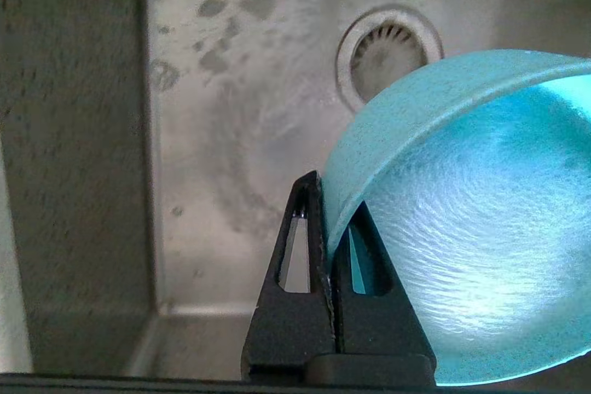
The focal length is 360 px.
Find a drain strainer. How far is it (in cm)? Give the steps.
Pixel: (390, 42)
Endpoints: (336, 77), (427, 20)
Span in the image = √((427 - 336)² + (77 - 20)²) = 107 px
True span ≈ 11.0 cm
Depth = focal length · true span / span in the image = 360 · 11.0 / 107 = 37.0 cm
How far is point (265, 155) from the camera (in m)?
0.366
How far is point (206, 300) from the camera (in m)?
0.387
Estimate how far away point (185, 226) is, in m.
0.367
